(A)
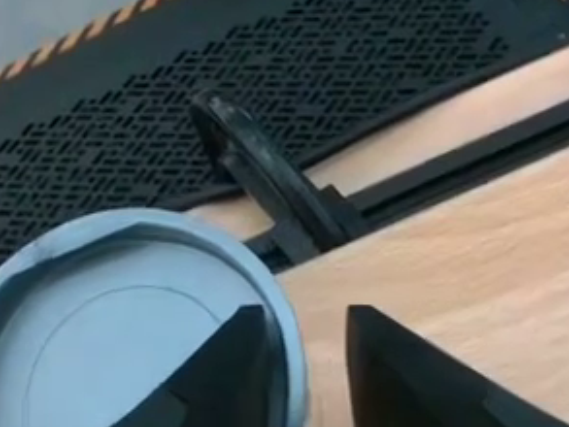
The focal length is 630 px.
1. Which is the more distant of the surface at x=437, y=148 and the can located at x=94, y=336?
The surface at x=437, y=148 is farther.
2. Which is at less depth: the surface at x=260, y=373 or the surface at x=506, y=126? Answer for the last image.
It's the surface at x=260, y=373.
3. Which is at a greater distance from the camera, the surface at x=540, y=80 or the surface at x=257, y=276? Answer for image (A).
The surface at x=540, y=80.
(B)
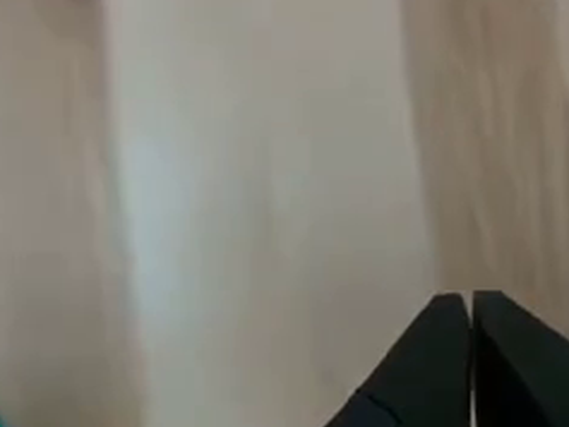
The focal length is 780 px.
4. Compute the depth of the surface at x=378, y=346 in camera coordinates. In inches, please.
The camera is 9.1 inches from the surface at x=378, y=346.
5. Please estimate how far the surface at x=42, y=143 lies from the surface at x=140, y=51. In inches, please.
Just about 1.6 inches.
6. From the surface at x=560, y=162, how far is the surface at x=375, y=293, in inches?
About 2.7 inches apart.
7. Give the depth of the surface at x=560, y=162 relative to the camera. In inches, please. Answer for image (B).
Somewhere near 9.0 inches.
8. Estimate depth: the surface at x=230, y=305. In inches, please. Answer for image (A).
It's about 4.3 inches away.
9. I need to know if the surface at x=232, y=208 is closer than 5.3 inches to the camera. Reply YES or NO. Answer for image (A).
NO
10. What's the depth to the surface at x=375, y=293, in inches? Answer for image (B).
Roughly 9.2 inches.
